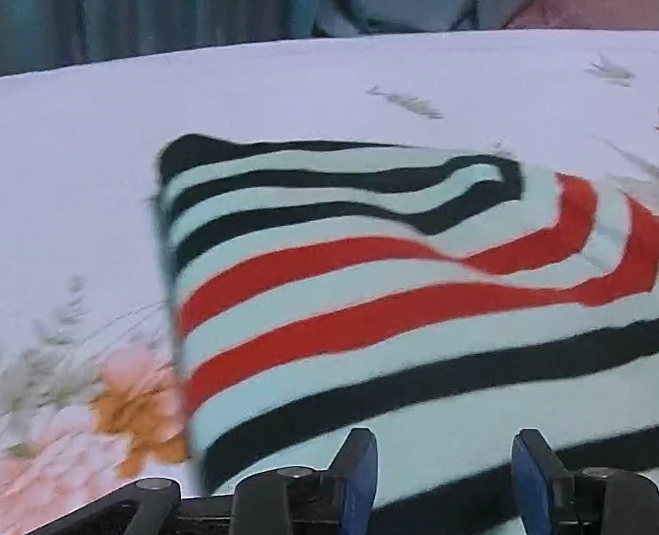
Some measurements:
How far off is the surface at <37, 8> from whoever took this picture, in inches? Maybe 52.7 inches.
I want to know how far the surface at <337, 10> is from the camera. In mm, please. 1514 millimetres from the camera.
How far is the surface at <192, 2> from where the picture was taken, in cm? About 145.4 centimetres.
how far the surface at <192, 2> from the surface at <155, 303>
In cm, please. It's about 132.7 centimetres.
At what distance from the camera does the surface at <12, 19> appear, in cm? The surface at <12, 19> sits about 134.1 centimetres away.
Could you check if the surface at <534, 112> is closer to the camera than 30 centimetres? no
